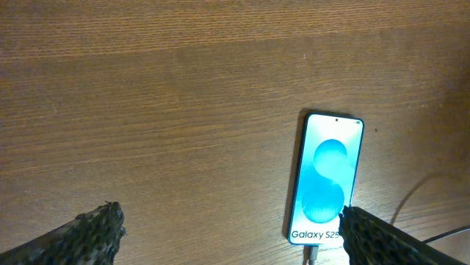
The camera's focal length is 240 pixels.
how far forward along the gripper's axis is the small rectangular smartphone located at x=332, y=137 relative to the finger tips -> Still 0.178 m.
What side-to-side motion aligns the claw with the small rectangular smartphone located at x=332, y=137? -> 0.114 m right, approximately.
